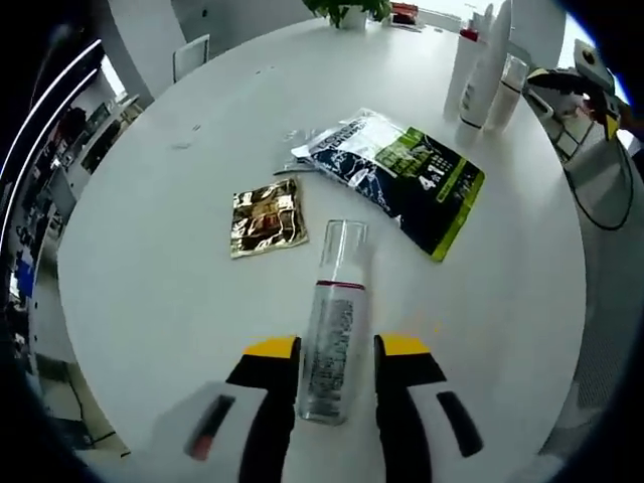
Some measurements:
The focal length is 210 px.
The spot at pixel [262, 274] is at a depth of 15.2 centimeters.
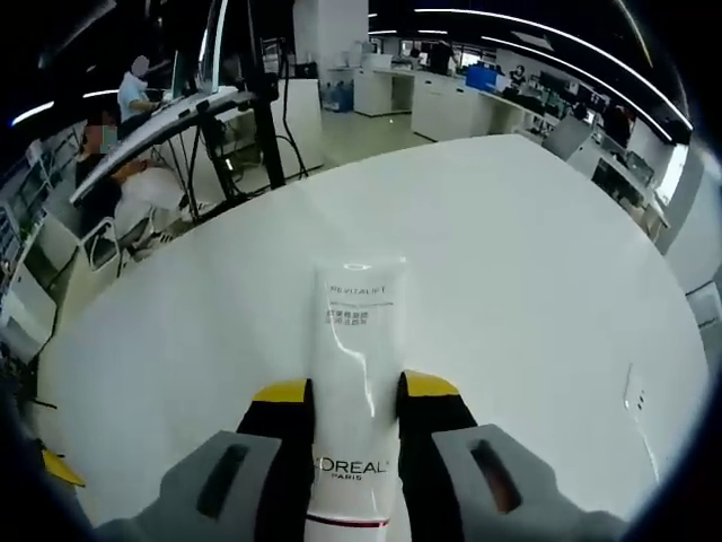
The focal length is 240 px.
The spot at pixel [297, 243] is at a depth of 21.5 centimeters.
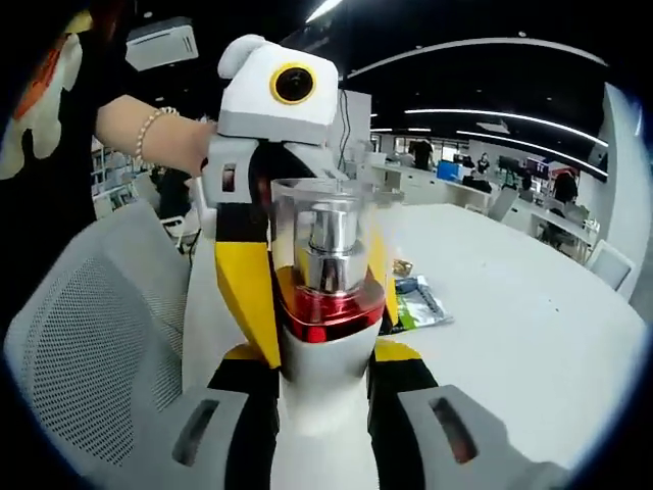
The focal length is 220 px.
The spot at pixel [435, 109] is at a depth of 402.0 centimeters.
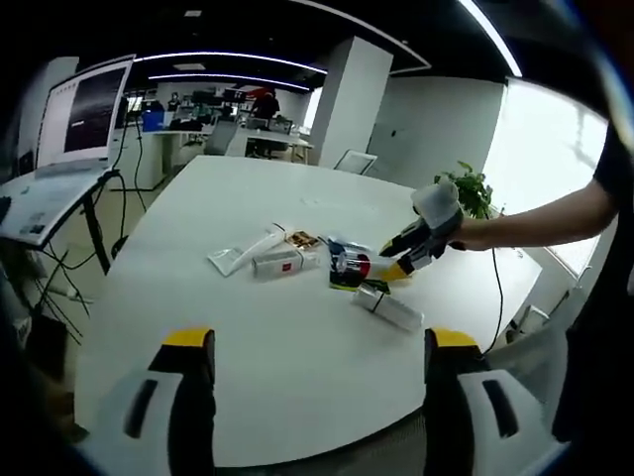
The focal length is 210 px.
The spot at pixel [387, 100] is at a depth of 325.3 centimeters.
